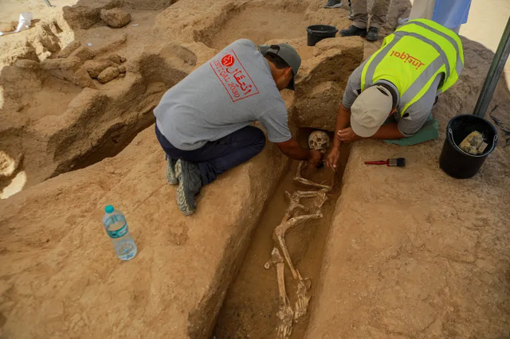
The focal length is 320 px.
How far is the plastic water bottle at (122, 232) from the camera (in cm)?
222.5
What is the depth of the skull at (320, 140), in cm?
338.1
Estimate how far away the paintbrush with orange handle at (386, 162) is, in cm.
268.4
